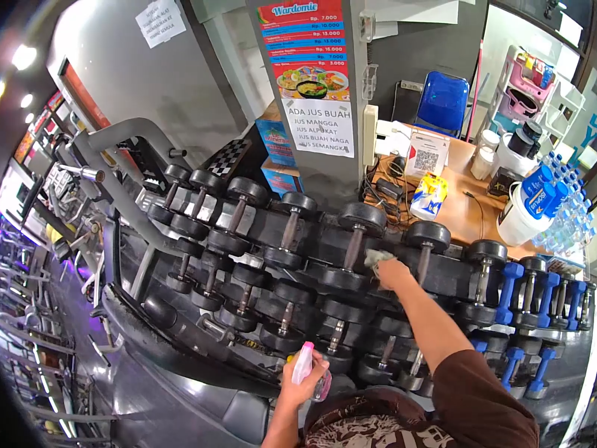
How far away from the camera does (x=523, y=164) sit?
0.56 meters

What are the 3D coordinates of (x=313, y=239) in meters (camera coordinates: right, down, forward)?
(0.052, 0.053, 0.789)

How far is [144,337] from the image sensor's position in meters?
0.25

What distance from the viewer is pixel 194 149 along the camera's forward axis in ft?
4.95

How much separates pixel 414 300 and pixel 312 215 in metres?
0.43

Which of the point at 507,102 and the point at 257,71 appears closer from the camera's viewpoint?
the point at 257,71

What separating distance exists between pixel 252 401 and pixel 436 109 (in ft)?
7.64

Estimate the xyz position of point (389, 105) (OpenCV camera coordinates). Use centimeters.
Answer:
(84.9, -116.6, 190.2)

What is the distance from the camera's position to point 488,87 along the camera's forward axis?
2.25 m

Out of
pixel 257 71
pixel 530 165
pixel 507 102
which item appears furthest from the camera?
pixel 507 102

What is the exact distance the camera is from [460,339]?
28.4 cm

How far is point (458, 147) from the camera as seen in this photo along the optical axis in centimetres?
90.4

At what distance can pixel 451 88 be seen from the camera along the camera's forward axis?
125.3 centimetres

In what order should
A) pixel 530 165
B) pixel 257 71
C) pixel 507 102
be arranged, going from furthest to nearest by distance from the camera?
pixel 507 102
pixel 257 71
pixel 530 165

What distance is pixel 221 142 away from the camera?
1.29m

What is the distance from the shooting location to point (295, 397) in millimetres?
344

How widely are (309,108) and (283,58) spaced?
18.0 cm

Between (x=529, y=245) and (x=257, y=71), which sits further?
(x=257, y=71)

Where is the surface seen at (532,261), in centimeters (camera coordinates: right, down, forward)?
(73.8, 12.1, 43.8)

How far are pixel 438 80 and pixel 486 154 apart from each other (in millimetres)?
1016

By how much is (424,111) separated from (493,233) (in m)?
1.30

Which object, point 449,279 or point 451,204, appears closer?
point 449,279

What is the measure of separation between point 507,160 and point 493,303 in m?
0.60
